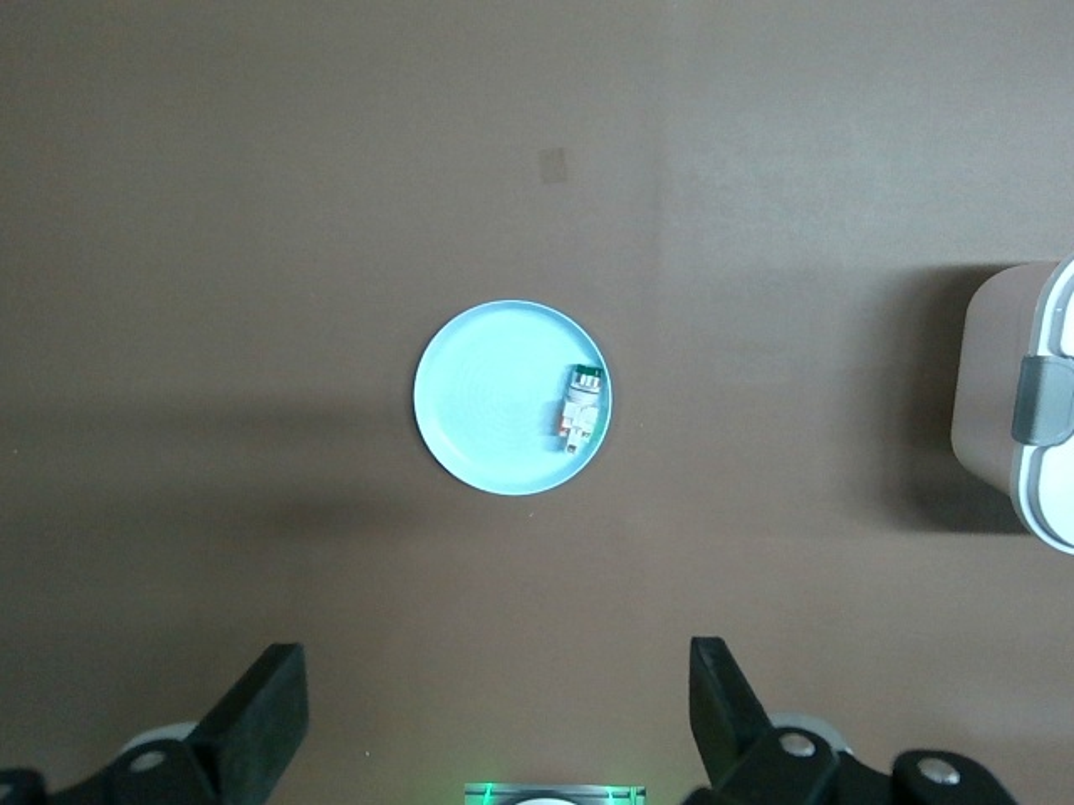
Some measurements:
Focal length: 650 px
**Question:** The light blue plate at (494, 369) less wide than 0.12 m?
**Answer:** no

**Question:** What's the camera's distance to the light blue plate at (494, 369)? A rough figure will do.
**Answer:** 62 cm

